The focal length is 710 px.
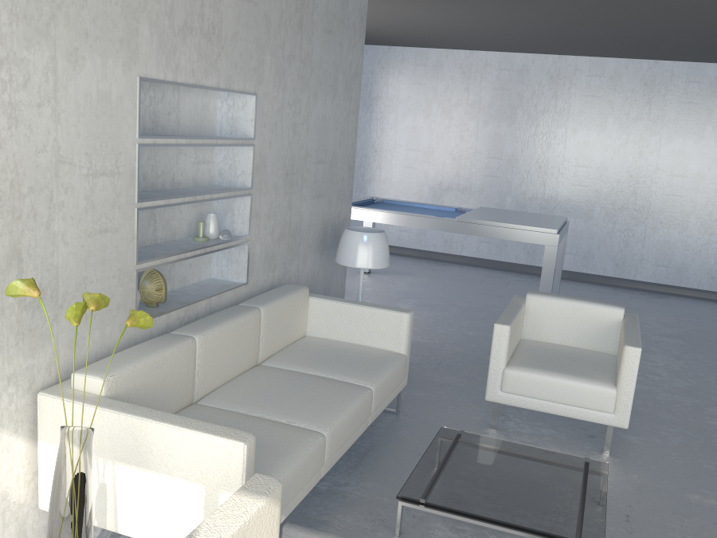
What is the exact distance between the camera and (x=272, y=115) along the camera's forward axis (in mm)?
3770

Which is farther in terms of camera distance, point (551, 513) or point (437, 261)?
point (437, 261)

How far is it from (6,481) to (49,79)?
134 centimetres

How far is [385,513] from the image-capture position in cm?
293

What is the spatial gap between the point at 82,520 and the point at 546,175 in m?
6.95

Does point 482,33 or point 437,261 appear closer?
point 482,33

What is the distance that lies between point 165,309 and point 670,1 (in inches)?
144

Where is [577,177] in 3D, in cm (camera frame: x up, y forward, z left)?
(104, 793, -247)

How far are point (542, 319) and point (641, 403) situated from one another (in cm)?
89

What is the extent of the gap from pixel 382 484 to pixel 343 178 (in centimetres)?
234

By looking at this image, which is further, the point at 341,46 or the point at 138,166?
the point at 341,46

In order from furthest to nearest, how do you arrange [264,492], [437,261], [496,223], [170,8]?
[437,261] → [496,223] → [170,8] → [264,492]

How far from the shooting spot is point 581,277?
319 inches

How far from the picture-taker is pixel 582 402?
3.63 m

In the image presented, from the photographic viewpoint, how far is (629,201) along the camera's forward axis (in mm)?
7785

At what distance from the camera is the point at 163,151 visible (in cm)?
329

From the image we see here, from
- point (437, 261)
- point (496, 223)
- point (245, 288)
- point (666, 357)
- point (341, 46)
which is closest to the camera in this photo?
point (245, 288)

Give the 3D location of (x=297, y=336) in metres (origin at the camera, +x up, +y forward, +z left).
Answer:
(-0.37, 3.91, 0.34)

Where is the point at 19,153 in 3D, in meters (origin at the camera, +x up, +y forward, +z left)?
(0.36, 2.25, 1.06)

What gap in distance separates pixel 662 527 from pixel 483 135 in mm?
5887

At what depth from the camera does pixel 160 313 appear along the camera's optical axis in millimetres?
3075

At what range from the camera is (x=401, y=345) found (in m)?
3.86

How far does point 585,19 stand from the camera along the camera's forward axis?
213 inches
